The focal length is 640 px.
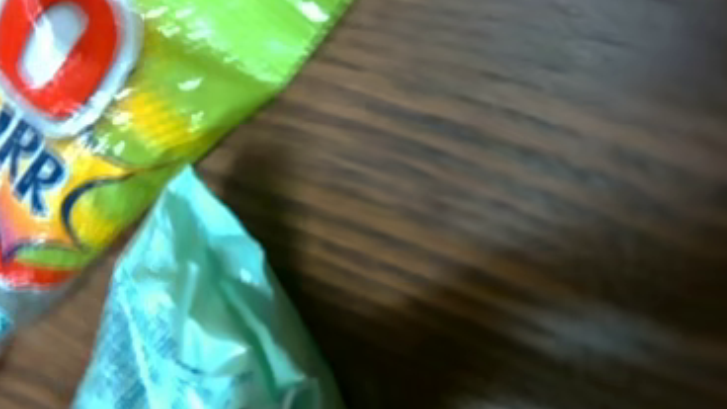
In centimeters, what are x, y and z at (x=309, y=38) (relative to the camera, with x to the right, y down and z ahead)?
(-0.7, -2.2, 8.5)

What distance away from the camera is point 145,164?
97 mm

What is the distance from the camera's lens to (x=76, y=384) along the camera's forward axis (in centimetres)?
15.4

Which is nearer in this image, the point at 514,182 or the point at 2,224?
the point at 514,182

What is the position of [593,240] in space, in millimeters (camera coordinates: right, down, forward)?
(28, 4, 83)

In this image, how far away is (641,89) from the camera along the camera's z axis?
0.075 metres

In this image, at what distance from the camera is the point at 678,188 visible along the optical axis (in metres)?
0.077

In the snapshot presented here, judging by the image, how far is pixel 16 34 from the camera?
0.088 m

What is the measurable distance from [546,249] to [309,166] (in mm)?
36

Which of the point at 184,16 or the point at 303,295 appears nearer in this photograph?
the point at 184,16

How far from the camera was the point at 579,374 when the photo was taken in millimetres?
90

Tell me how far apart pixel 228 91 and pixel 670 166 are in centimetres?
5.7

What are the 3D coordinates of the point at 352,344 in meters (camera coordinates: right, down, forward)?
(-0.002, 0.024, 0.107)

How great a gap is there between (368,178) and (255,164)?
0.80 inches

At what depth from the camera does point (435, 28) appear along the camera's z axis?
83 mm

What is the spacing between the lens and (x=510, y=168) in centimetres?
8.5

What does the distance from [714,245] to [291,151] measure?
57mm

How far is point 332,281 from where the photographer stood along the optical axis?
10.4 centimetres

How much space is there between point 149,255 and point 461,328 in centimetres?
5.0

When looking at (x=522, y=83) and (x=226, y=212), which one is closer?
(x=522, y=83)

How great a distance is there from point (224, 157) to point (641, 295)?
6.5cm
